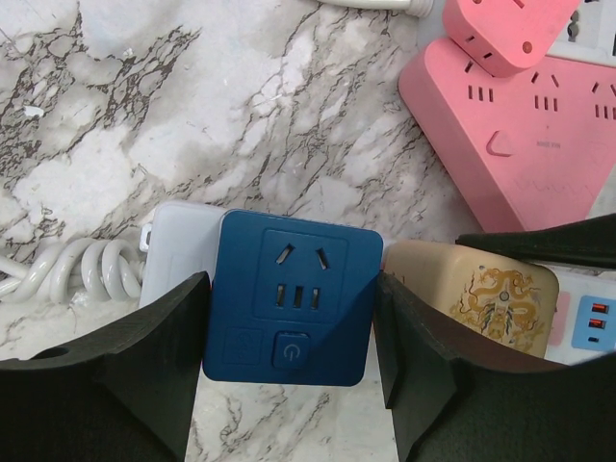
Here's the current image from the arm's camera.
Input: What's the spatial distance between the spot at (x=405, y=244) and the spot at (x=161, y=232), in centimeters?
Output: around 11.1 cm
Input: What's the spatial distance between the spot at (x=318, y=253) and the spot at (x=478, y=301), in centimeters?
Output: around 6.7 cm
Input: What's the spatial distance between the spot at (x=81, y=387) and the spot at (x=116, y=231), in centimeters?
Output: around 15.7 cm
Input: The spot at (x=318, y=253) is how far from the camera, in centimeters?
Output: around 13.6 cm
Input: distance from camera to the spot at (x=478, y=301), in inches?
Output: around 5.8 in
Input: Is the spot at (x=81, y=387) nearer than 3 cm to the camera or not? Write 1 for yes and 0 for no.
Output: 0
